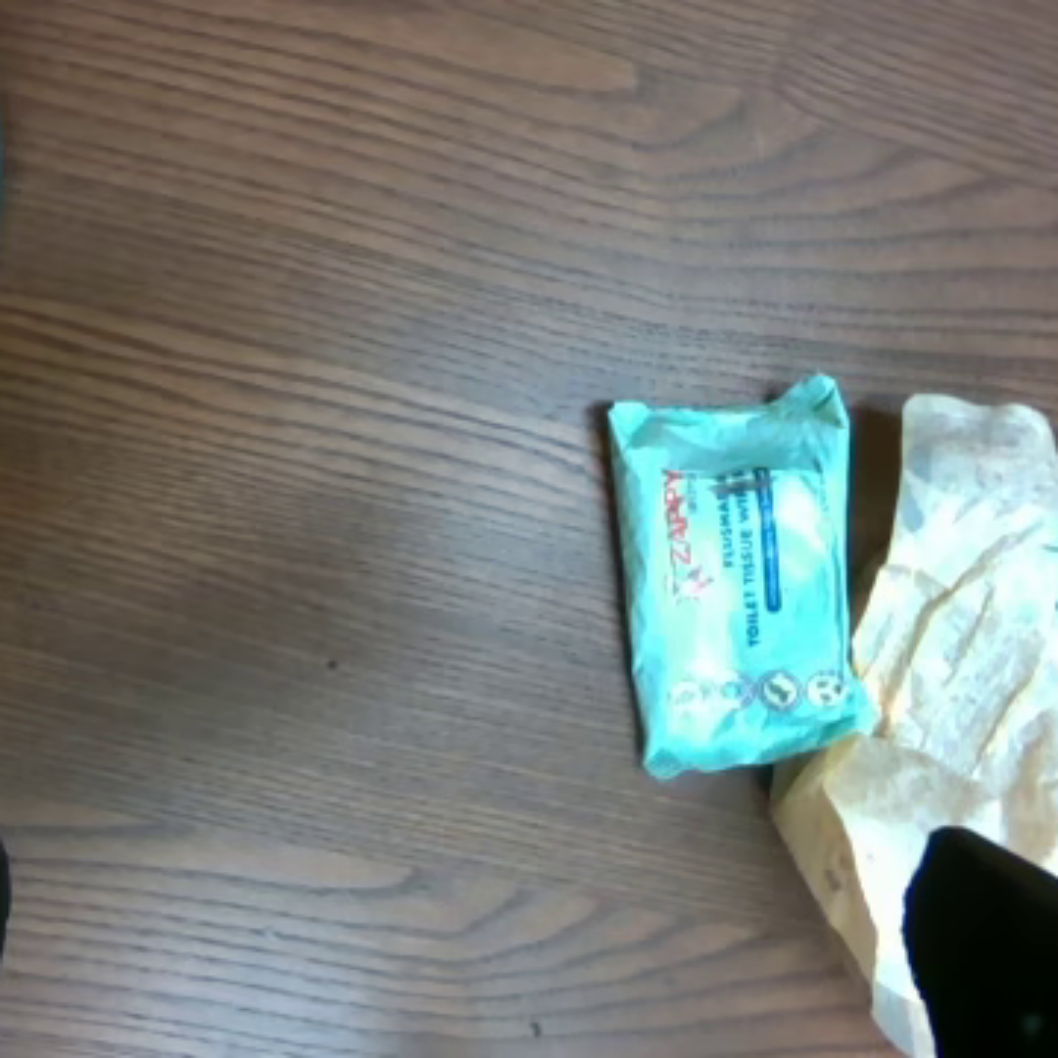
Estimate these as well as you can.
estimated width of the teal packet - 0.069 metres
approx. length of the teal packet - 0.119 metres
